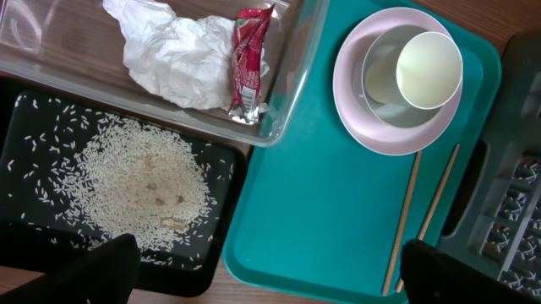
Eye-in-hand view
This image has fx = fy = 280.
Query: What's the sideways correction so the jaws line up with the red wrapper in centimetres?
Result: Left 2.2 cm.
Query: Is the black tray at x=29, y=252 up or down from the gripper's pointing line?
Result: Down.
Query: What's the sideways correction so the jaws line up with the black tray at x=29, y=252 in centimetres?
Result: Left 28.2 cm.
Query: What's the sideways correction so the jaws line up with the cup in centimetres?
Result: Right 14.5 cm.
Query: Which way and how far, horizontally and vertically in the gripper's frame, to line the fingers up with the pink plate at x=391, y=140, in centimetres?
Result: Right 16.5 cm, then down 8.0 cm.
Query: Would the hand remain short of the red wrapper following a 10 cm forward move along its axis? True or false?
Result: True.
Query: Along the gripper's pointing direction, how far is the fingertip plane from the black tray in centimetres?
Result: Roughly 16.1 cm.
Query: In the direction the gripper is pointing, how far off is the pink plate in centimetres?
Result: Roughly 27.4 cm.
